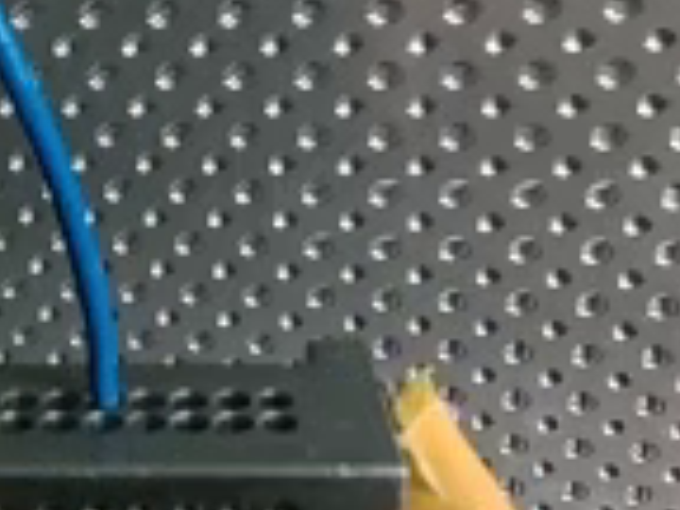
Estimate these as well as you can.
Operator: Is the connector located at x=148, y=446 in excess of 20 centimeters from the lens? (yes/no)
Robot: No.
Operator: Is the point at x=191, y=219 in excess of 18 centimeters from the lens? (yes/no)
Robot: Yes.
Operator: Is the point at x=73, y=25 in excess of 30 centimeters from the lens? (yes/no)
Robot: Yes.
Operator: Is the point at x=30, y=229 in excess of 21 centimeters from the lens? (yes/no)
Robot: Yes.
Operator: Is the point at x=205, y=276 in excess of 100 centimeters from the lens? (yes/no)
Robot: No.
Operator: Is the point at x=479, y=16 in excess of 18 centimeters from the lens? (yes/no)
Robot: Yes.
